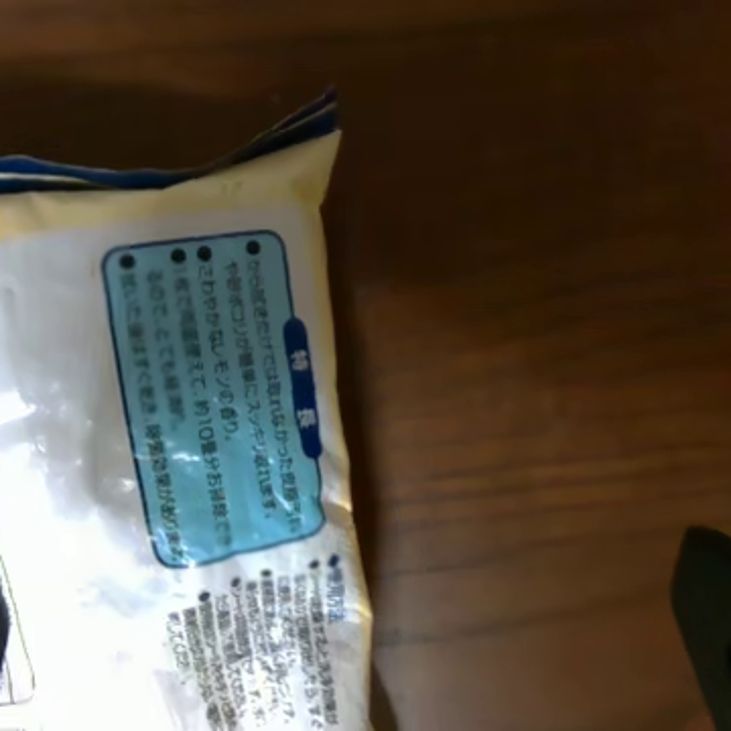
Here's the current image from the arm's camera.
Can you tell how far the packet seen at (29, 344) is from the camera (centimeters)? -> 13 cm.
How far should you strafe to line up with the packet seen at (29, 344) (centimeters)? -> Left: 6 cm.
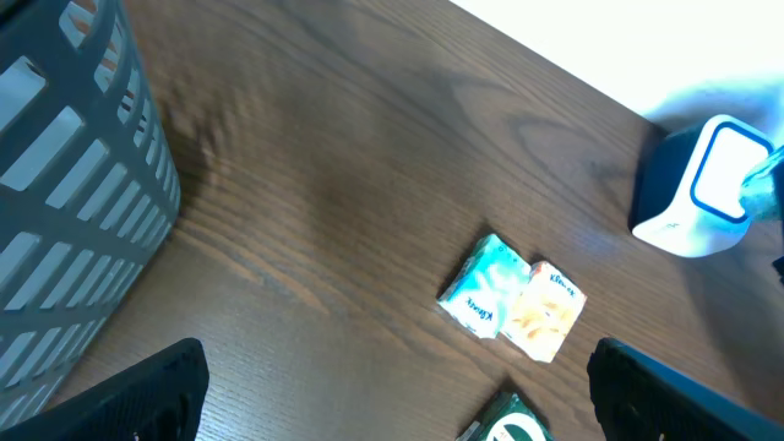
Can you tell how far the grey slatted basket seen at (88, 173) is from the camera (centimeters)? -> 18 cm.
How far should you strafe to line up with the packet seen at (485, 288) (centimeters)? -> Right: 8 cm.
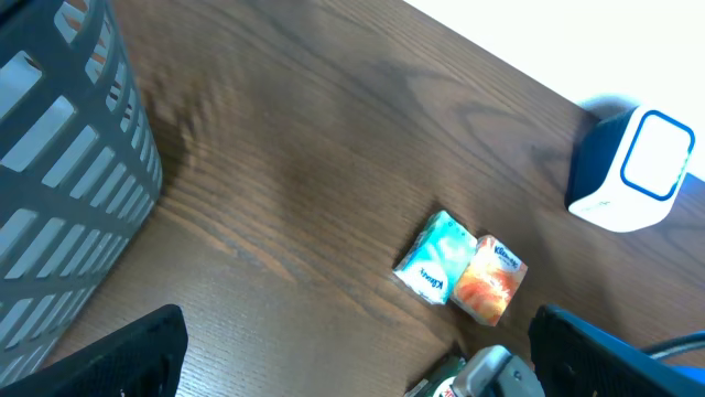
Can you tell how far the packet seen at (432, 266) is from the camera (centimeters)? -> 33 cm.
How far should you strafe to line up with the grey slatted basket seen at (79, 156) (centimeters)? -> Left: 14 cm.
